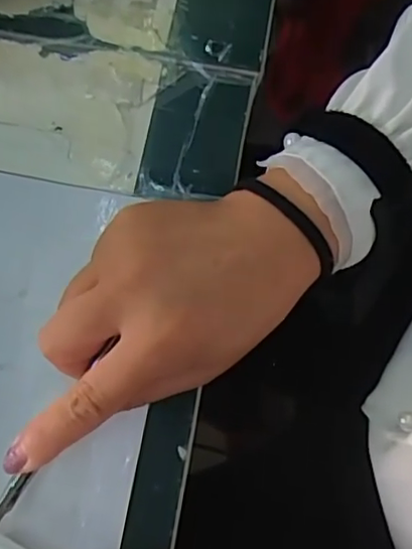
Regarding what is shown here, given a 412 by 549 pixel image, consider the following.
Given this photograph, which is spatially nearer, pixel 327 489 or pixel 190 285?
pixel 190 285

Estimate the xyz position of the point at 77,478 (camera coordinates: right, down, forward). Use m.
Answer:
(-0.058, 0.091, 0.274)

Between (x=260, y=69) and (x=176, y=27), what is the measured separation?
0.051m

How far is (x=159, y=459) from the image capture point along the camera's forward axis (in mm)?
280

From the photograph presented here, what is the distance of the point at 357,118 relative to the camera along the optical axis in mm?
285

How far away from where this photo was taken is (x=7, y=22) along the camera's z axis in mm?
317

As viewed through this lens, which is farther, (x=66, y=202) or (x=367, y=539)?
(x=367, y=539)

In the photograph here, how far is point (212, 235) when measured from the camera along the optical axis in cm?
25.4

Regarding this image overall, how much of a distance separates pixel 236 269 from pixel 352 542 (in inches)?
14.42

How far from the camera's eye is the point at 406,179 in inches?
11.06

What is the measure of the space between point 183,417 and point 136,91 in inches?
6.67

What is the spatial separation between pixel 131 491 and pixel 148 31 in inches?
9.24

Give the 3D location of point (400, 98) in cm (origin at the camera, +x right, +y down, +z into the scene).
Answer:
(8.9, -8.2, 27.7)

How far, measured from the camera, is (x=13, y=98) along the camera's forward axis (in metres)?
0.306

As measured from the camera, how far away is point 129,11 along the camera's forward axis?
0.322 meters

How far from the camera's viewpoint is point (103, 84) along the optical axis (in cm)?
31.2

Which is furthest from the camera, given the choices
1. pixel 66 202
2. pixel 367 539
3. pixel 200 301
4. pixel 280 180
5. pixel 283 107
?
pixel 283 107

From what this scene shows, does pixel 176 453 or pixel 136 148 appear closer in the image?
pixel 176 453

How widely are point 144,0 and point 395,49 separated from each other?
139mm

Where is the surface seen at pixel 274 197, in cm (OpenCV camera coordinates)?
(3.0, -3.4, 26.7)

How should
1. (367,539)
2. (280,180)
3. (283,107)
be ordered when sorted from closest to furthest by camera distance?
(280,180) → (367,539) → (283,107)

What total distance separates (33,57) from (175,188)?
108 mm

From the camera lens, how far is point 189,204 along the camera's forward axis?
271mm
